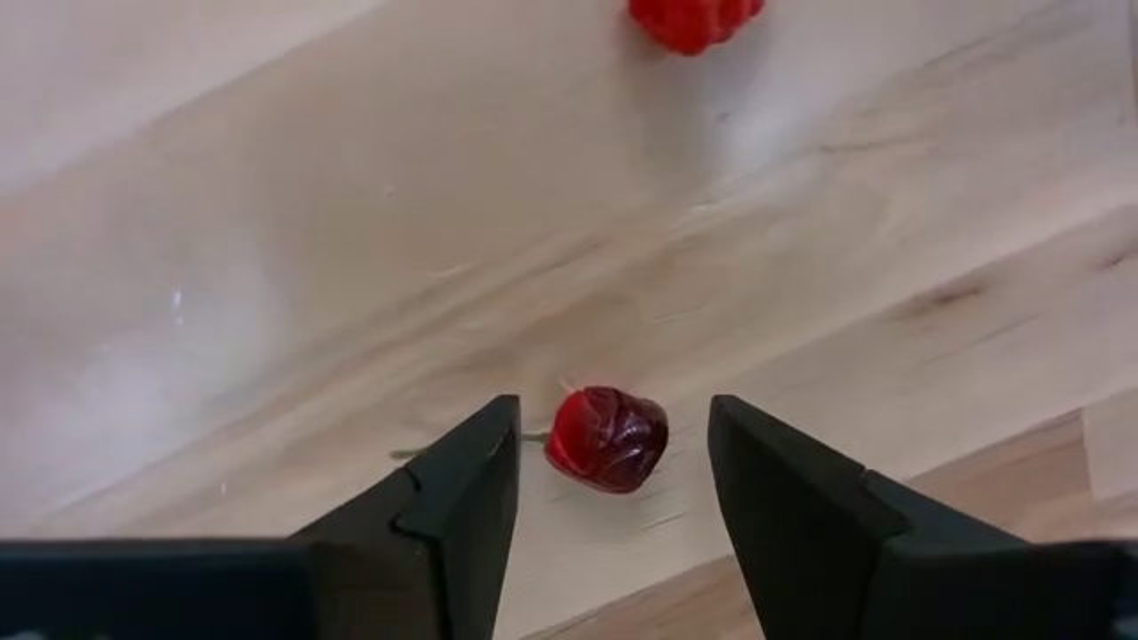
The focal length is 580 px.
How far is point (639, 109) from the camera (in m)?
0.10
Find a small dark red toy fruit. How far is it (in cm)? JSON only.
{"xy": [607, 443], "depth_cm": 10.7}
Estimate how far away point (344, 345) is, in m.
0.11
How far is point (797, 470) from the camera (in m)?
0.07
